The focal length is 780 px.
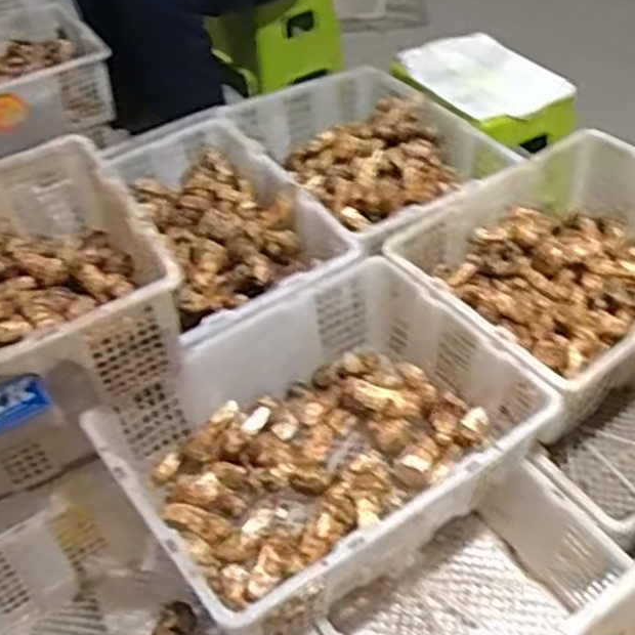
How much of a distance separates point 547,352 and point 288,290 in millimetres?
378

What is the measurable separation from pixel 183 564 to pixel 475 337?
1.563 ft

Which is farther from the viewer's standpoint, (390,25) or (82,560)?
(390,25)

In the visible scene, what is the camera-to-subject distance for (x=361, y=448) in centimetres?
108.6

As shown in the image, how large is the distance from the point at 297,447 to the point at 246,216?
1.474 ft

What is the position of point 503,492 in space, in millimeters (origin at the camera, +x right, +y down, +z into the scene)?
(246, 231, 1021)

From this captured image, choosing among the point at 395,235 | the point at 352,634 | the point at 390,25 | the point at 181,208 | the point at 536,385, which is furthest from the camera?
the point at 390,25

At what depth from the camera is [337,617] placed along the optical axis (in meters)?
1.102

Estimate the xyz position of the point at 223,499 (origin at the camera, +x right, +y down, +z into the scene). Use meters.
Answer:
(-0.120, 0.232, 0.989)

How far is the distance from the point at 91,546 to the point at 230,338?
1.235 ft

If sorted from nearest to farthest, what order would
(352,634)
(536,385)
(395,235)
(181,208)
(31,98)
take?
(536,385)
(352,634)
(395,235)
(181,208)
(31,98)

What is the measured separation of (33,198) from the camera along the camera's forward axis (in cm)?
119.5

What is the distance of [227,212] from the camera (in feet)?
4.250

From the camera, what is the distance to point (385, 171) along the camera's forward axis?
53.90 inches

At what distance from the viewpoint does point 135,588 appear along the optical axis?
115.0 centimetres

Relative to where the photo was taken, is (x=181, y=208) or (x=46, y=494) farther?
(x=181, y=208)

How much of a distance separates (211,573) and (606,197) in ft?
3.062

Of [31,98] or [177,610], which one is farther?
[31,98]

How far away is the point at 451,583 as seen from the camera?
3.678 ft

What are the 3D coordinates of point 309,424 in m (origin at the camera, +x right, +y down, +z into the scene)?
(-0.011, 0.149, 1.077)

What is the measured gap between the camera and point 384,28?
102.83 inches

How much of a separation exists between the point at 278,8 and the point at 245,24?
0.192m

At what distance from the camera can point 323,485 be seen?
3.344 ft
